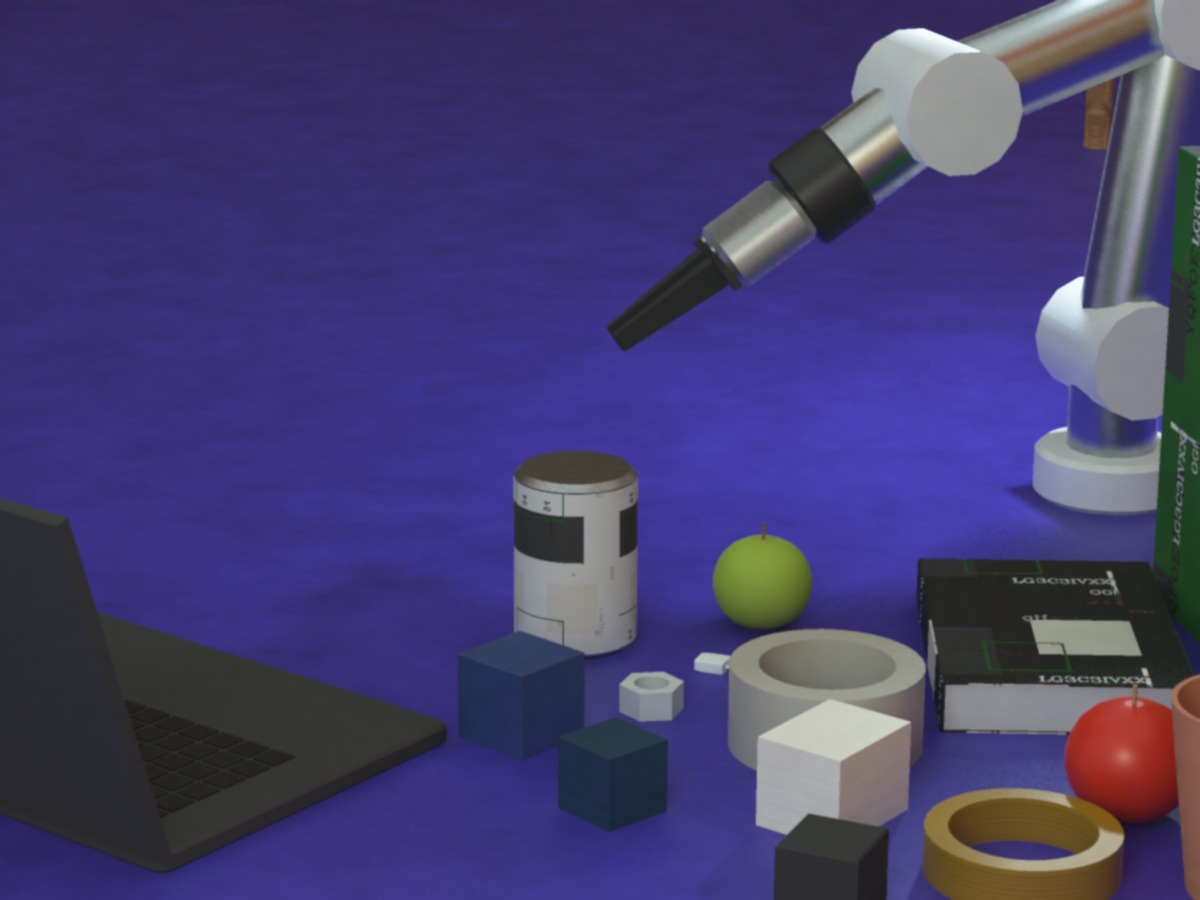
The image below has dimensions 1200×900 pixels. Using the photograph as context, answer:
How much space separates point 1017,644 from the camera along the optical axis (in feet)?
5.913

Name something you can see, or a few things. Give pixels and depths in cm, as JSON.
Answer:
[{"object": "book", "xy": [1042, 641], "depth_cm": 180.7}]

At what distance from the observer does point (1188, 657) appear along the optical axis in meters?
1.865

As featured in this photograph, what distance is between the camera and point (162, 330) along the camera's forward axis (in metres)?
2.559

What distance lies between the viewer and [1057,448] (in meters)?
2.145

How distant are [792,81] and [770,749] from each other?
81.82 inches

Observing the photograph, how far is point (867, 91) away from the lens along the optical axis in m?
2.004

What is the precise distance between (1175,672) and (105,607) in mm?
657

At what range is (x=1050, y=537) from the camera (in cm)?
207.3

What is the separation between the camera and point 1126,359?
2.087 m

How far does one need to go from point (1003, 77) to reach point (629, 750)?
56.9cm

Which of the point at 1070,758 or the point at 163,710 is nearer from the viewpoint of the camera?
the point at 1070,758

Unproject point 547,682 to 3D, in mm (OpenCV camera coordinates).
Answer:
(-29, 128, 1714)

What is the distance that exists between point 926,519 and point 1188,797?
0.594 meters

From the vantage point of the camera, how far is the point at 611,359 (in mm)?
2482

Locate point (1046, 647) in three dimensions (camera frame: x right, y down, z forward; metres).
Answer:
(0.257, 0.114, 1.798)

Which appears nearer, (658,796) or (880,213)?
(658,796)

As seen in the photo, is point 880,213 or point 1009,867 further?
point 880,213
